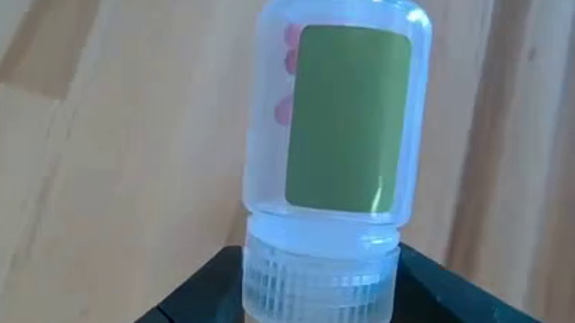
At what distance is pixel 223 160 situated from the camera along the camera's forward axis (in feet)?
0.68

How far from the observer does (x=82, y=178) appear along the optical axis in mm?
194

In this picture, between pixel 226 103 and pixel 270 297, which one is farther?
pixel 226 103

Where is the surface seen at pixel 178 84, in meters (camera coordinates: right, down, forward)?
(-0.048, -0.034, 0.209)

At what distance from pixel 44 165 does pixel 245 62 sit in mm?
97

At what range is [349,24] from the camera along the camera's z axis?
8.2 cm

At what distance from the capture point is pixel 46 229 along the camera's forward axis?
0.19 m

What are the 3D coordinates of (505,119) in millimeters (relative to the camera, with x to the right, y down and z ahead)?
(106, -20, 236)

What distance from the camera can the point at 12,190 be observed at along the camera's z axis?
18.8cm

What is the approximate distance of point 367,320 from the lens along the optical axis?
0.09 meters

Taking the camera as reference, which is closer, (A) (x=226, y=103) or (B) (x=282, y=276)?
(B) (x=282, y=276)

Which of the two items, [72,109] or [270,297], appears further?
[72,109]

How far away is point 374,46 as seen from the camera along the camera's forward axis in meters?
0.08

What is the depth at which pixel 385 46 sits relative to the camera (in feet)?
0.27

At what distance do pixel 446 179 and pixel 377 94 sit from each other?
6.10 inches

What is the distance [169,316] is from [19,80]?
0.556 feet

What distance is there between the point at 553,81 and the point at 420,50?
193 millimetres
